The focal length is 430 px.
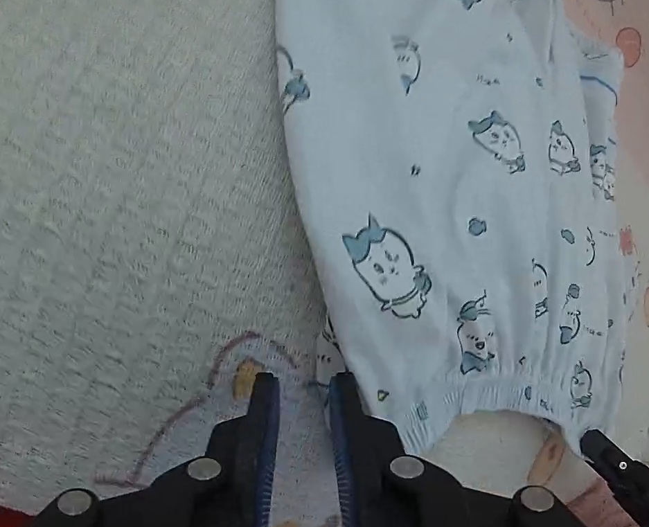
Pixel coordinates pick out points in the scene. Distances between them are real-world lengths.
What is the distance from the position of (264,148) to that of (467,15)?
0.515 ft

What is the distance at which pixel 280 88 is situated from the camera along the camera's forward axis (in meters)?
0.149

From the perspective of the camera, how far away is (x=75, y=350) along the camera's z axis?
105 mm

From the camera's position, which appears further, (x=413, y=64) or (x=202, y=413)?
(x=413, y=64)

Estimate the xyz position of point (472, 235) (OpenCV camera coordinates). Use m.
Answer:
(0.068, -0.013, 0.187)

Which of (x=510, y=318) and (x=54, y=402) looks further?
(x=510, y=318)

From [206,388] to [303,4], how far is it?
0.153 meters

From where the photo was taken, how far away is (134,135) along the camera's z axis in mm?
116

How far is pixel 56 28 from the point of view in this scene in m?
0.100

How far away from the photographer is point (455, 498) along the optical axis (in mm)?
69

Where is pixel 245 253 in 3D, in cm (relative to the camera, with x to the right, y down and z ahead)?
(-2.5, -0.3, 13.6)

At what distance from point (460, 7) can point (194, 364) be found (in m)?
0.225

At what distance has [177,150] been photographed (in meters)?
0.124

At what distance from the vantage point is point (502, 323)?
0.192 meters

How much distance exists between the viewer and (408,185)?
170mm

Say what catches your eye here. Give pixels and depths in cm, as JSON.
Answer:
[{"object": "Hello Kitty blanket", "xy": [34, 177], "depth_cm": 9.9}]

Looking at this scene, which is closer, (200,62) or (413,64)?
(200,62)

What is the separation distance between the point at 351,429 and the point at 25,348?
0.092 meters
